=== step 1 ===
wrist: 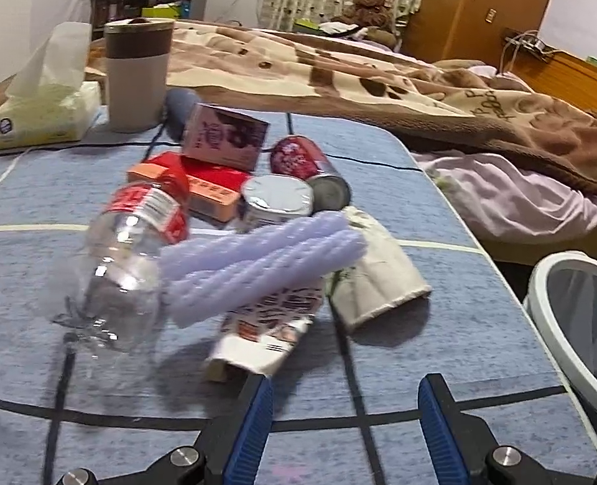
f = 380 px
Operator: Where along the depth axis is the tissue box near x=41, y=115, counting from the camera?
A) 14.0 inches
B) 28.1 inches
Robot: A
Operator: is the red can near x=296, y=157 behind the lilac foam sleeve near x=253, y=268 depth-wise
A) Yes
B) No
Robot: A
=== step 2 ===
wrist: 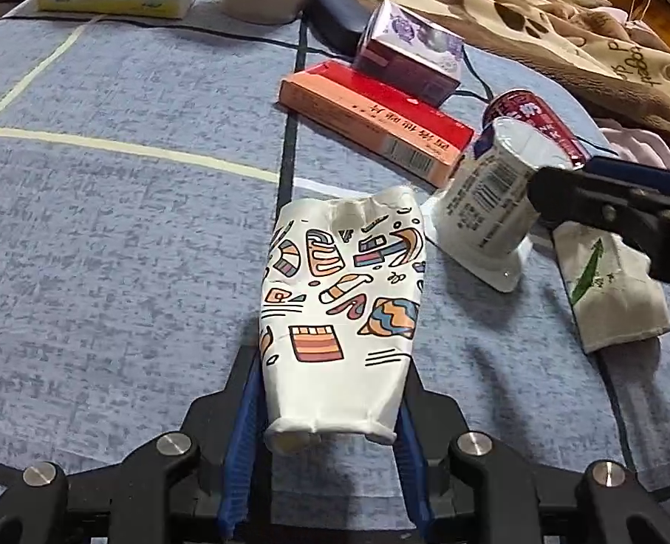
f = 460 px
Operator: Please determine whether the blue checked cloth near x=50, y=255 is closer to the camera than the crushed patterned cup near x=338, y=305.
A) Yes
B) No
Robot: B
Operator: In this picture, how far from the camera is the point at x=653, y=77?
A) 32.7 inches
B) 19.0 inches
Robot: A
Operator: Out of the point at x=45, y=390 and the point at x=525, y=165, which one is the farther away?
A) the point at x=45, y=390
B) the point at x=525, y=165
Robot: B
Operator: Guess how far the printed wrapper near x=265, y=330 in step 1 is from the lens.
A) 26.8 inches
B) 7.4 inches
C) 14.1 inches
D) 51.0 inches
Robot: B
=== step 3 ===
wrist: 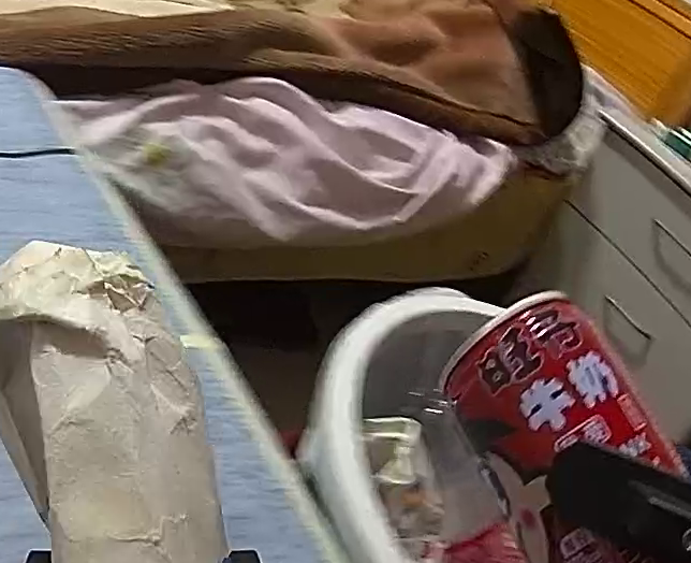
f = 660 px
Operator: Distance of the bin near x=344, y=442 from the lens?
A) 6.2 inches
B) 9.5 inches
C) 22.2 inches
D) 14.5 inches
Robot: B
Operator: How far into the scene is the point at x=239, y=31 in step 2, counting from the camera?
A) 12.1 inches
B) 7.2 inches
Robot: A
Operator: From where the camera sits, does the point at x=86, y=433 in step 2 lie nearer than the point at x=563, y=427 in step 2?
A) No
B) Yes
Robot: B
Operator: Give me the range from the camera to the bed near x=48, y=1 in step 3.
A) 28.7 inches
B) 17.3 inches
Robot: A
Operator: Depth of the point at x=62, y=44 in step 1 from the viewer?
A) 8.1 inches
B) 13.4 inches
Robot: B
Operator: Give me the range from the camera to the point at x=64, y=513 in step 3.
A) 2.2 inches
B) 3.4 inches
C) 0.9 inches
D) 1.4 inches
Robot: B
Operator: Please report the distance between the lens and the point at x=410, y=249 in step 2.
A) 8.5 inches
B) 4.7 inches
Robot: B
